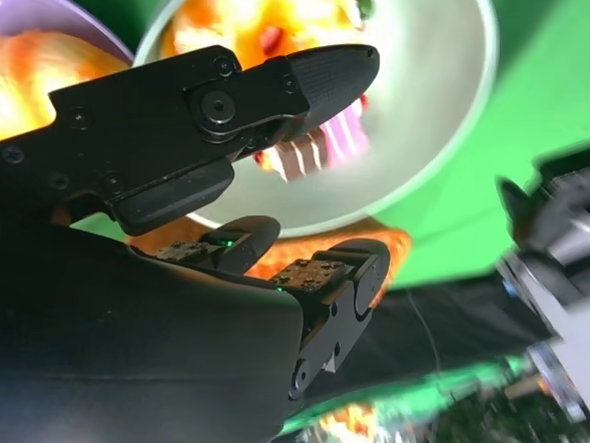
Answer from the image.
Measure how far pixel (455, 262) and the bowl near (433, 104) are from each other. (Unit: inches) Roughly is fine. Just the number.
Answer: 18
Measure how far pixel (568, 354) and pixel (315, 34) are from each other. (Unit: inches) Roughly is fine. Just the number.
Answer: 114
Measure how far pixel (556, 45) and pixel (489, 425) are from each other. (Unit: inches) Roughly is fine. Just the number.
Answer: 162
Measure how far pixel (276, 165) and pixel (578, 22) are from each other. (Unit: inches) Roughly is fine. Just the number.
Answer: 11
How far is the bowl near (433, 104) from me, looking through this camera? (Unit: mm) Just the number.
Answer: 265
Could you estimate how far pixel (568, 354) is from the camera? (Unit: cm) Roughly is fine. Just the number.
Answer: 236
